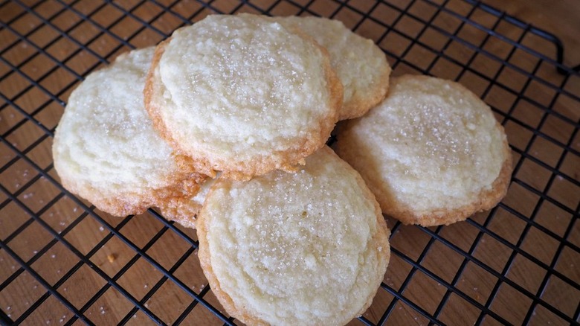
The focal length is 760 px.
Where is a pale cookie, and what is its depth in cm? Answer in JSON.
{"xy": [243, 95], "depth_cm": 28.5}
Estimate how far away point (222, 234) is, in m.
0.284
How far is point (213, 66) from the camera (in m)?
0.290
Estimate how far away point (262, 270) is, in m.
0.279
